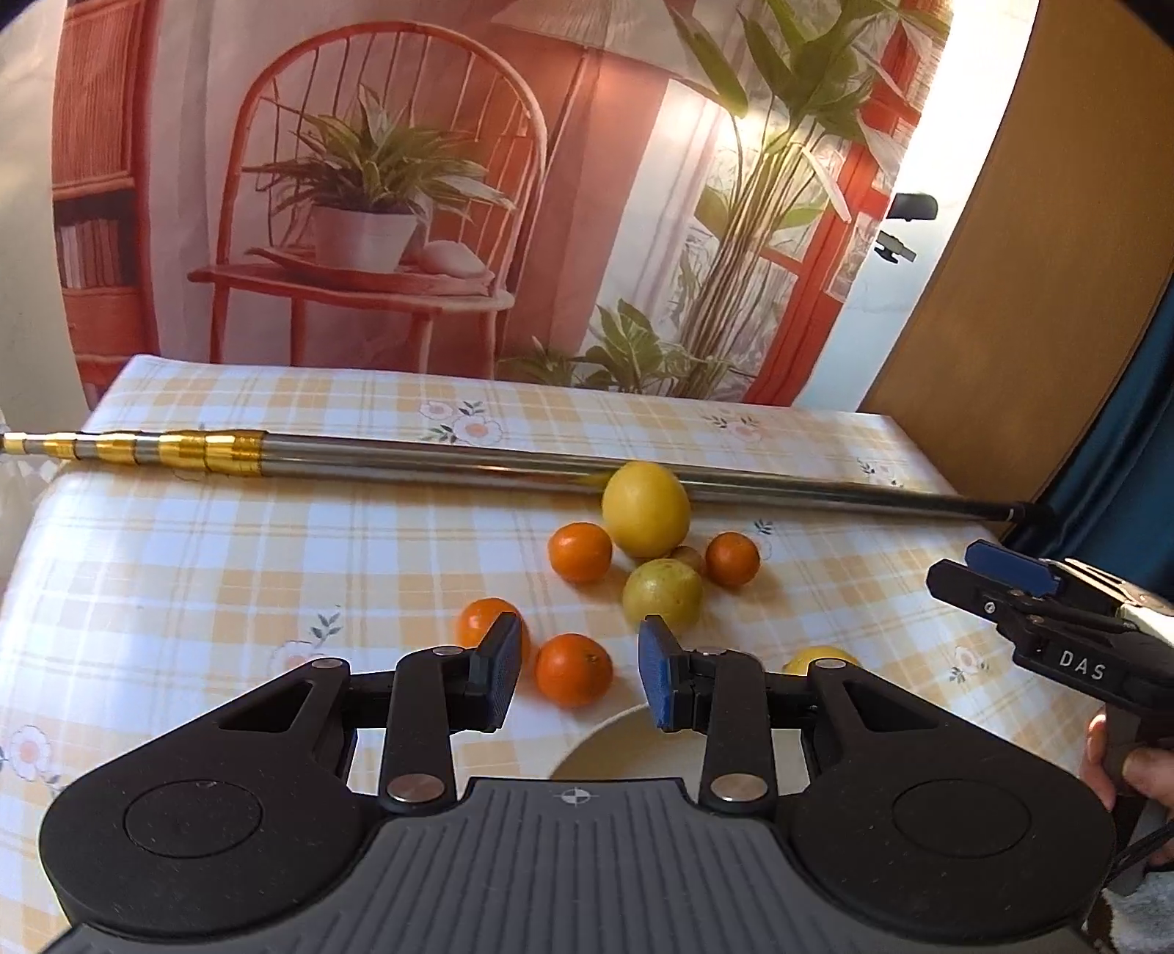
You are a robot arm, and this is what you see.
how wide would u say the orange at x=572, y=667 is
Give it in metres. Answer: Roughly 0.038 metres
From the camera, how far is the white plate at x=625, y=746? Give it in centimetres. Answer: Roughly 24.1 centimetres
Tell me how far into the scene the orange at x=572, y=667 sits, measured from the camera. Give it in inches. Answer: Roughly 10.0 inches
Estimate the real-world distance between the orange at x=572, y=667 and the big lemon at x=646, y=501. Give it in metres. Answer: Roughly 0.121 metres
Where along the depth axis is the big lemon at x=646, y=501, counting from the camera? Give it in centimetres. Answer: Roughly 33.5 centimetres
